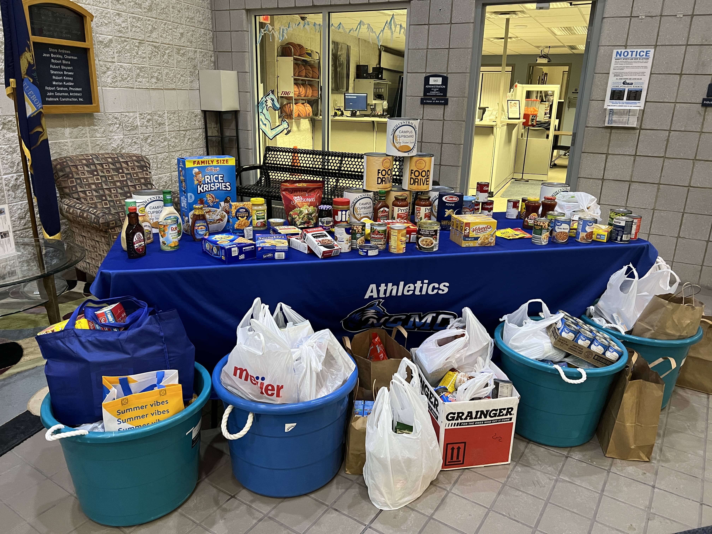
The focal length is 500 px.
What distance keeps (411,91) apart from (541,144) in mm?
6715

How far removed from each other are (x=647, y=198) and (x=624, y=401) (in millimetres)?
2652

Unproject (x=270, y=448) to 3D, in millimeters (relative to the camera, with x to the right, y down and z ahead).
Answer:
(-320, 682, 1887)

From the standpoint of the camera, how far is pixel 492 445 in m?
2.15

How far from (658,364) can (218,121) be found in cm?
479

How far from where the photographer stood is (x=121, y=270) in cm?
201

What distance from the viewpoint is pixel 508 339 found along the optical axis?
2352 mm

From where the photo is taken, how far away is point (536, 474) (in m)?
2.15

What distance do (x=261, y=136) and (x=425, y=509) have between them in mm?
4502

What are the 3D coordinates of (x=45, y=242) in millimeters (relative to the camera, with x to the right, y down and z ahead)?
(-1802, -143, 2916)

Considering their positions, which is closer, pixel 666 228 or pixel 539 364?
pixel 539 364

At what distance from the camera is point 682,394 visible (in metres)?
2.77

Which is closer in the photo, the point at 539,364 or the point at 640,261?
the point at 539,364

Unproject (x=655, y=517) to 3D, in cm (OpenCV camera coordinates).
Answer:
(114, 95, 192)

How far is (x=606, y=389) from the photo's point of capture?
2246mm

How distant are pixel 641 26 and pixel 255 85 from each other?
3608 mm

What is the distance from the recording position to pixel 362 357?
7.66ft

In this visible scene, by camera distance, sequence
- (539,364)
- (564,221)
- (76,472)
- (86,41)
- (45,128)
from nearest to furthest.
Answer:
(76,472), (539,364), (564,221), (45,128), (86,41)

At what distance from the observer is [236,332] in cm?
228

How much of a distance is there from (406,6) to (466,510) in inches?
167

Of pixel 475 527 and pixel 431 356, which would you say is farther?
pixel 431 356

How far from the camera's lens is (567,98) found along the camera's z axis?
13.8 m

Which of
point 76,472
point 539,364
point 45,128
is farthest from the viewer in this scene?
point 45,128
